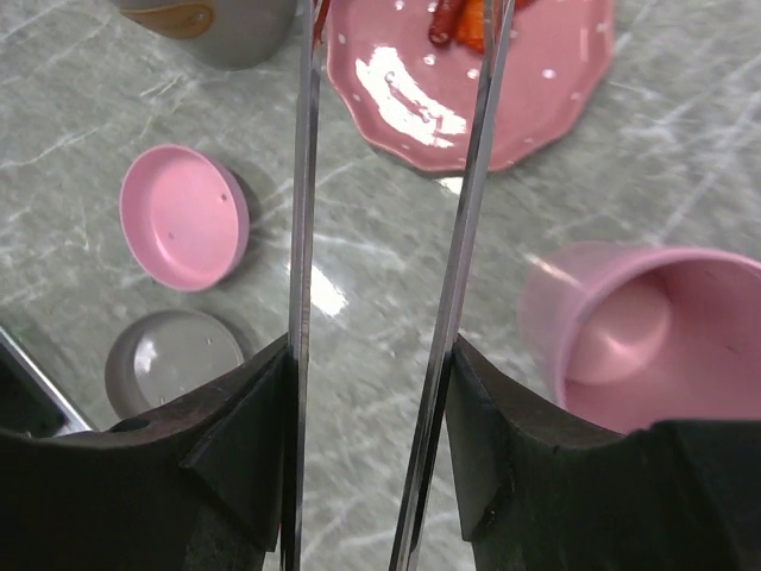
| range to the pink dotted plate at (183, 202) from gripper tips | 30 cm |
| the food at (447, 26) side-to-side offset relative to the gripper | 4 cm to the right |
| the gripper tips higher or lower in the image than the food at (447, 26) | lower |
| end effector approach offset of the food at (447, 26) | 26 cm |
